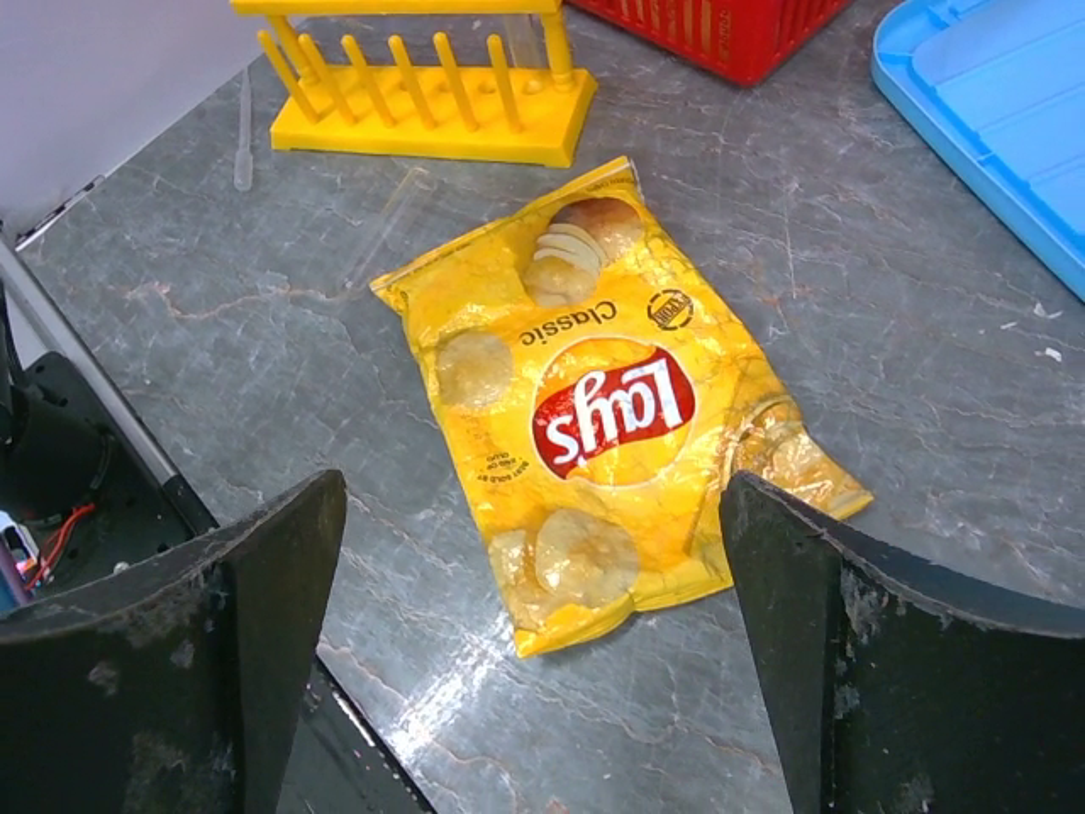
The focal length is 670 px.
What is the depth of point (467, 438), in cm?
33.6
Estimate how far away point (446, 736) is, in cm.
30.0
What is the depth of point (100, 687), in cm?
6.7
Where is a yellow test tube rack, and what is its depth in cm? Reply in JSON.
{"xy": [495, 111], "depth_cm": 45.0}
